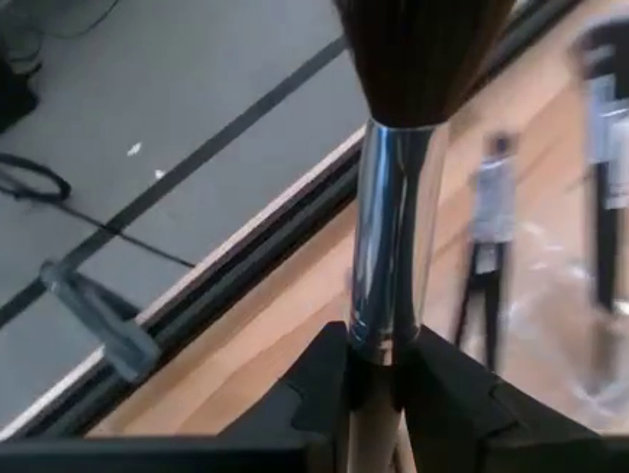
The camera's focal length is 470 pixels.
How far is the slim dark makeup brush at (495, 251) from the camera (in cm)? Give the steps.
Physical span ~ 1.4 cm
Edge pixels: (471, 249), (509, 253)
Apparent span = sqrt((509 - 471)**2 + (253 - 249)**2) = 38 px
Depth = focal length * physical span / apparent span = 470 * 1.4 / 38 = 17.3 cm
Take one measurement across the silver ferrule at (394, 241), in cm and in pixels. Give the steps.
Physical span ~ 1.3 cm
Edge pixels: (357, 236), (431, 247)
Apparent span = sqrt((431 - 357)**2 + (247 - 236)**2) = 75 px
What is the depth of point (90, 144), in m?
1.62
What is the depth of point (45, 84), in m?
1.83
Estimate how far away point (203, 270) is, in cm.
27.5
